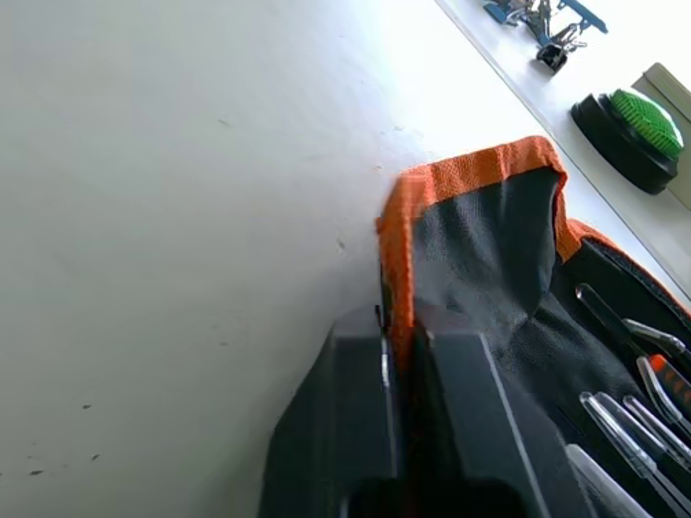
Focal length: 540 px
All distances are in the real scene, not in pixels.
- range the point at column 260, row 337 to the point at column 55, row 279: 0.036 m
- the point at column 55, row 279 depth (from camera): 0.087 m
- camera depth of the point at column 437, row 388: 0.066 m
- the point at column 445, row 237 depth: 0.130 m
